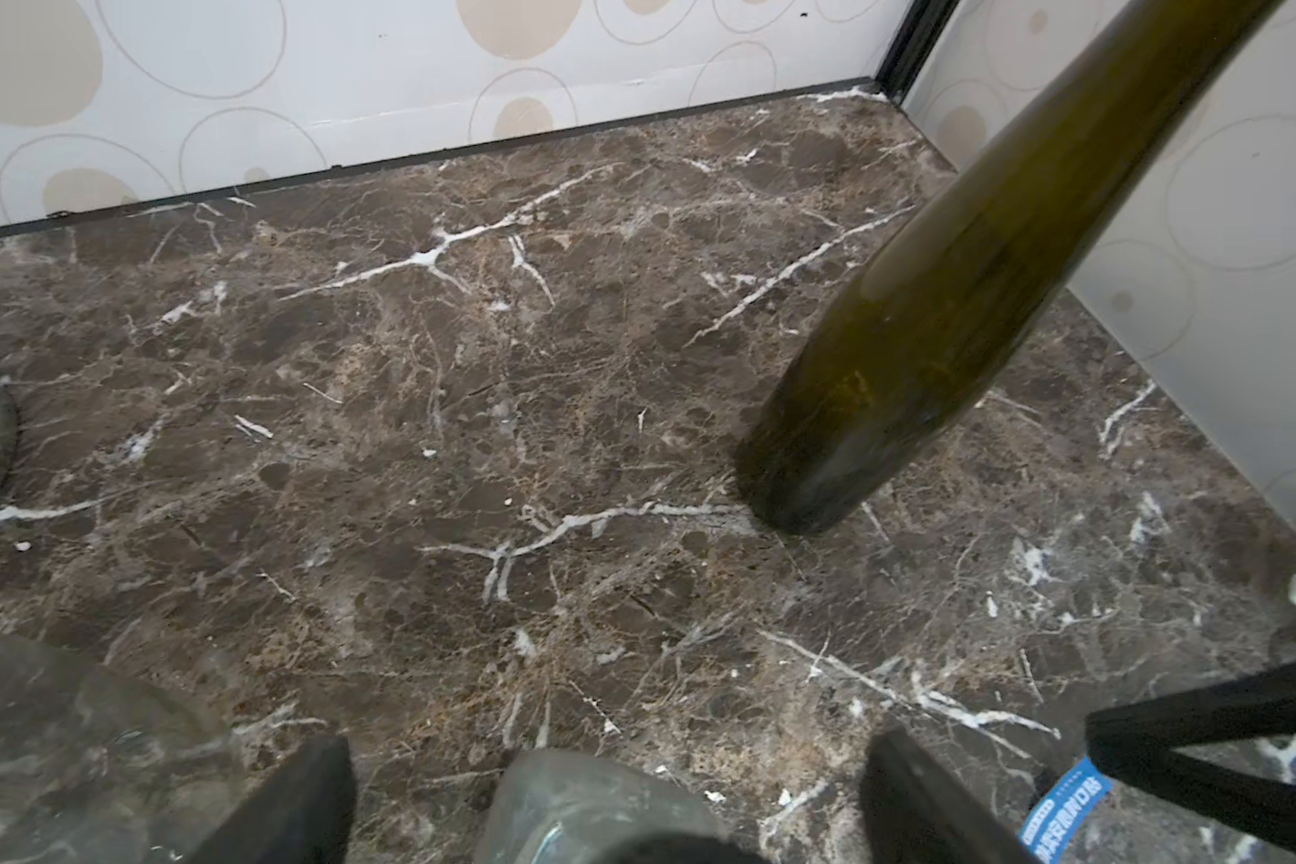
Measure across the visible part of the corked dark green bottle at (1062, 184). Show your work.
Actual span ≈ 4.2 cm
Endpoints: (1001, 132), (1106, 221)
Span in pixels = sqrt((1106 - 1001)^2 + (221 - 132)^2) = 138 px
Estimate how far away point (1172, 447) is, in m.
0.450
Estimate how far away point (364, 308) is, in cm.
41.6
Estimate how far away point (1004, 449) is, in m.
0.430
